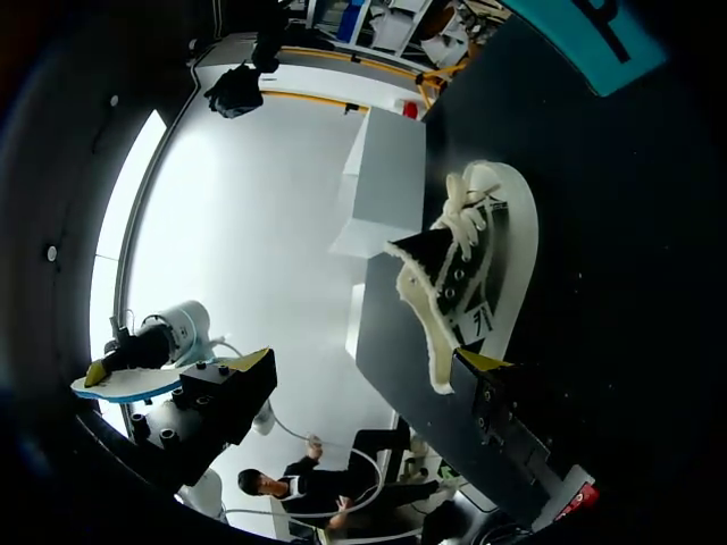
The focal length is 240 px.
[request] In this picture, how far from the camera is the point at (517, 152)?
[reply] I'd estimate 0.218 m.
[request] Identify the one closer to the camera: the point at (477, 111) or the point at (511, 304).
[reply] Going with the point at (511, 304).
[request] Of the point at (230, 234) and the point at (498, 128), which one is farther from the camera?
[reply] It's the point at (230, 234).
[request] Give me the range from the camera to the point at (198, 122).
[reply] Its depth is about 1.408 m.
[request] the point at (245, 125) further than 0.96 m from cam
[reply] yes
